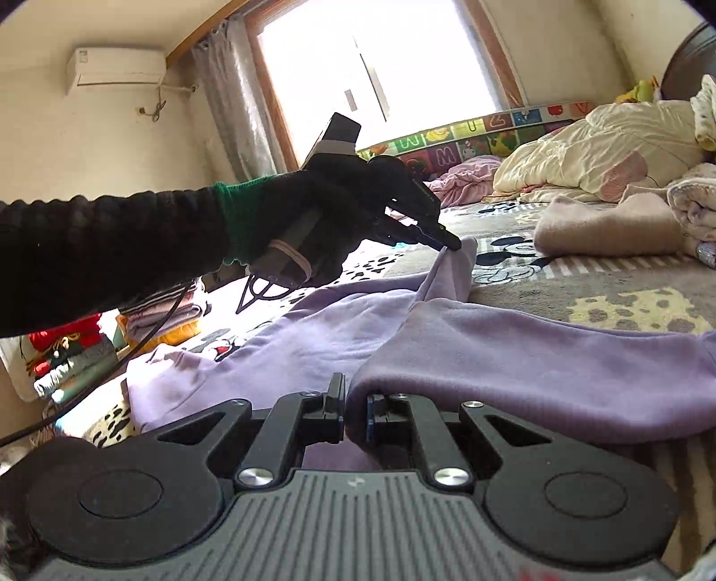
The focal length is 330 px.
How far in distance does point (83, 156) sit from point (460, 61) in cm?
246.9

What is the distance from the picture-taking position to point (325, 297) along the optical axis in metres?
0.53

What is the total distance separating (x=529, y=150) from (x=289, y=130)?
165.8 cm

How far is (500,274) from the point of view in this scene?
44.7cm

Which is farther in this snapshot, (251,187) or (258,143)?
(258,143)

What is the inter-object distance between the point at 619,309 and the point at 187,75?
126.91 inches

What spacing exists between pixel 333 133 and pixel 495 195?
3.629 ft

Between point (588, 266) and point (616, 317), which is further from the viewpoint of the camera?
point (588, 266)

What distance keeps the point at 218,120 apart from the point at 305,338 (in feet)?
7.89

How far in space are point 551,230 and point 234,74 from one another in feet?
7.78

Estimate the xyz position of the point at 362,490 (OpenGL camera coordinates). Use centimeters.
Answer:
(0.2, -3.4, -5.4)

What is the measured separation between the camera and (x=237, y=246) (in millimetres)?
269

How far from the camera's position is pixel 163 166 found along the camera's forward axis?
6.776ft

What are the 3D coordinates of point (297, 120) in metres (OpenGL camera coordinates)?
(-0.396, 1.285, -2.083)

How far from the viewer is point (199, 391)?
355 millimetres

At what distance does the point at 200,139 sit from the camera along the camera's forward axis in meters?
2.33

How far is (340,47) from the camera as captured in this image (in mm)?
1746

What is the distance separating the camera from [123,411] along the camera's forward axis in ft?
1.27

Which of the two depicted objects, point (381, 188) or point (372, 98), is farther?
point (372, 98)

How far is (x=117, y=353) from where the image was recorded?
0.68m

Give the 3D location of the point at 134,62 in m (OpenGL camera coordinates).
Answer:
(-1.614, 1.774, -1.564)

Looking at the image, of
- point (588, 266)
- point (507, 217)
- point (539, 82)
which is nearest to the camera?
point (588, 266)

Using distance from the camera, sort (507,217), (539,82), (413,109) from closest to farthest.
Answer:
(507,217)
(539,82)
(413,109)
